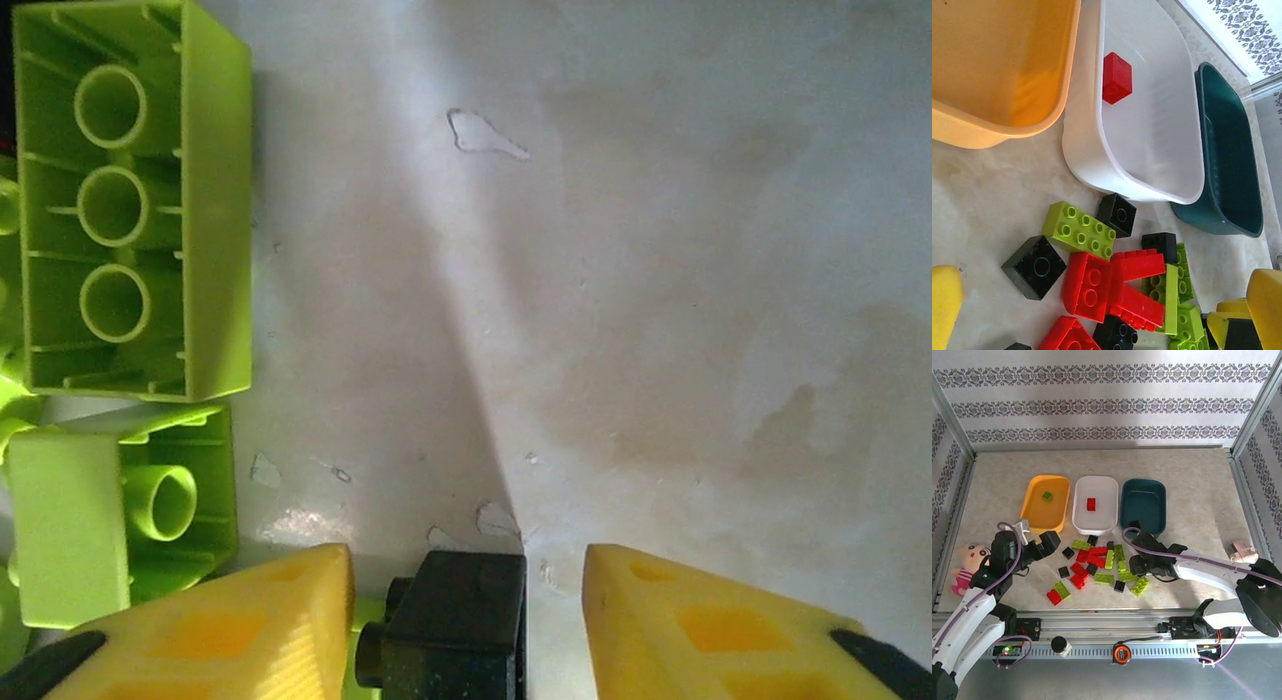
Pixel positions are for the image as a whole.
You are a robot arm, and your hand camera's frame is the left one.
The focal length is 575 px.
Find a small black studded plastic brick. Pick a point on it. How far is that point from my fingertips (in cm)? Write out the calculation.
Where the fingertips would meet: pixel (469, 572), depth: about 9.3 cm
Small black studded plastic brick: pixel (452, 620), depth: about 8.7 cm
Forward = object depth - fingertip depth = 8.7 - 9.3 = -0.6 cm
Right of the fingertips: about -0.3 cm
Down from the fingertips: about 0.5 cm
Straight-line distance = sqrt(forward^2 + right^2 + down^2) = sqrt((-0.6)^2 + (-0.3)^2 + 0.5^2) = 0.8 cm
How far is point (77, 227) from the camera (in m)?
0.101
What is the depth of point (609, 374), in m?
0.103
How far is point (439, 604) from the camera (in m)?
0.091
